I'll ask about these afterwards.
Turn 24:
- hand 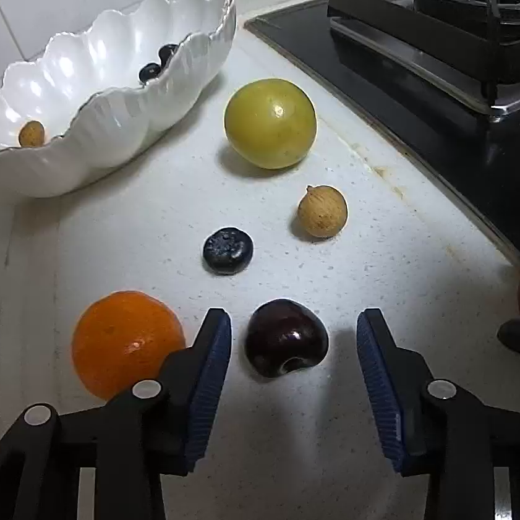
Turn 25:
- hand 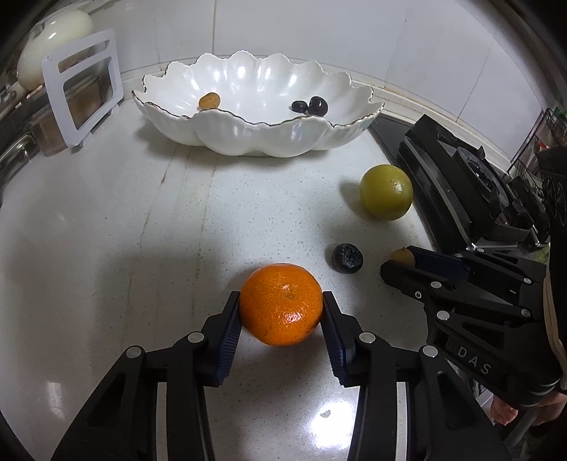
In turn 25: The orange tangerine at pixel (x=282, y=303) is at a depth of 10 cm.
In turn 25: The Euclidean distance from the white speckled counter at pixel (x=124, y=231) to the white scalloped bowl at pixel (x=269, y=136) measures 13 cm.
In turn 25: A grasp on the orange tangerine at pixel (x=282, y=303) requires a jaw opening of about 4 cm.
